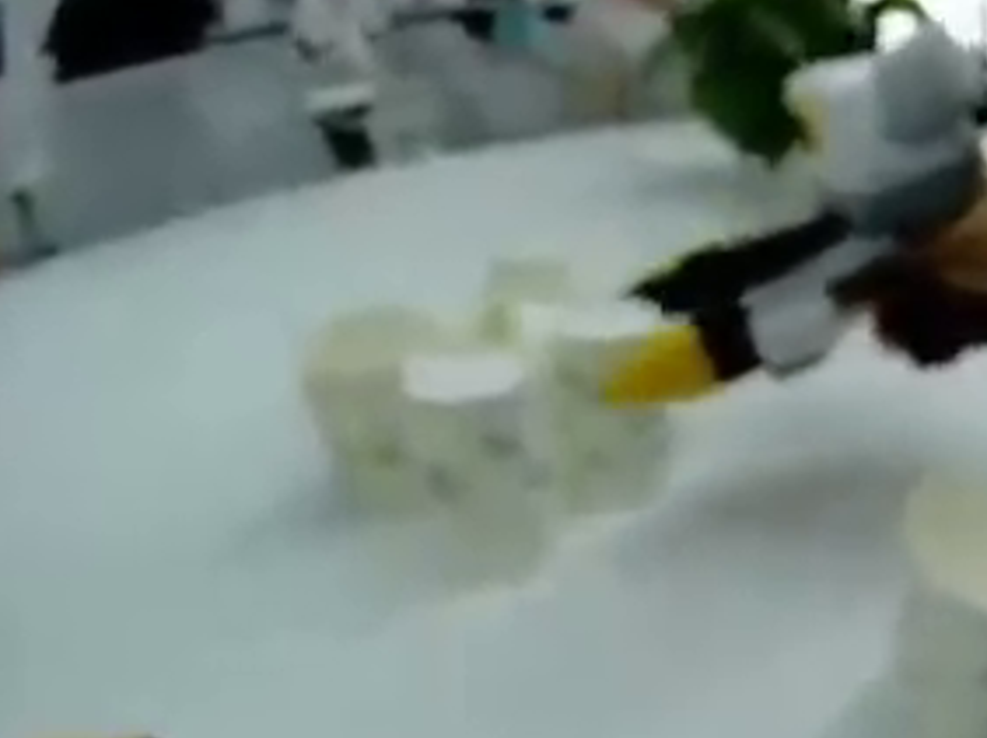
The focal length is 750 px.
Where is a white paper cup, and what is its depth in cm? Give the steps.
Pixel: (474, 459)
Opposite edges: (422, 473), (536, 460)
Size in pixels = √((536 − 422)² + (473 − 460)²) = 115 px
Physical size ≈ 4.5 cm
Distance from the camera = focal length × physical size ÷ size in pixels = 750 × 4.5 ÷ 115 = 29.3 cm
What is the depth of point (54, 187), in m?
0.859
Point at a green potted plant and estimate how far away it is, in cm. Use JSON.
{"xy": [747, 33], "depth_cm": 71.4}
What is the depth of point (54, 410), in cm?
46.8
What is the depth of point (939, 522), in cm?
19.9
